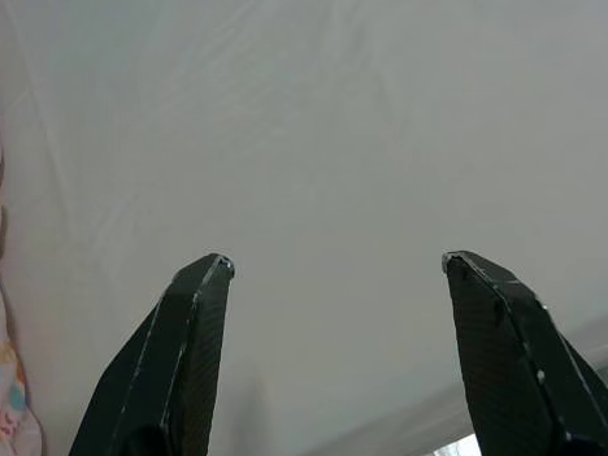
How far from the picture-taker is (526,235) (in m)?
0.330

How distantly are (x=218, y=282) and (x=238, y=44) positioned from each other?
1.252 feet

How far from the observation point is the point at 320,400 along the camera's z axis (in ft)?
1.030

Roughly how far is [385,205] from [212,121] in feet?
0.511

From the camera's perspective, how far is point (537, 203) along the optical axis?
33.8 cm

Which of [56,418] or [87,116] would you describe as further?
[87,116]

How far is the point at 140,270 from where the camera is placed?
0.366 meters

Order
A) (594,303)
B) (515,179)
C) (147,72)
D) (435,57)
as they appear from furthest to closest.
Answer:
(147,72) → (435,57) → (515,179) → (594,303)

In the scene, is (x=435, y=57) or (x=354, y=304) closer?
(x=354, y=304)

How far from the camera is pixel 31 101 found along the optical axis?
46.0 centimetres

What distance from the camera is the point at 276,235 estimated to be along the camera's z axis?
0.358 m

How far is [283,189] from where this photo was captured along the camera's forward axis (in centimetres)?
37.2

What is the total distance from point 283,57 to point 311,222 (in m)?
0.155

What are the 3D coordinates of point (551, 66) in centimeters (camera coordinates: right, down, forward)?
(18.2, -11.9, 38.3)

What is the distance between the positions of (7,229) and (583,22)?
0.473m

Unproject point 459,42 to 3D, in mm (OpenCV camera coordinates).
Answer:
(121, -145, 406)

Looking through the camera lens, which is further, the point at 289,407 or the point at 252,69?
the point at 252,69

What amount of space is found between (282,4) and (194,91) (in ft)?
0.376

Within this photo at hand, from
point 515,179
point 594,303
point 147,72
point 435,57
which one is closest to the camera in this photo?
point 594,303

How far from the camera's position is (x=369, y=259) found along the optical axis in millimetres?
340

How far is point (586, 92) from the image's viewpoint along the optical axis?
36.9 centimetres

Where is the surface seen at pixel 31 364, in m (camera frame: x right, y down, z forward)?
(-0.182, 0.091, 0.350)

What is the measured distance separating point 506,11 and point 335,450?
1.156 feet
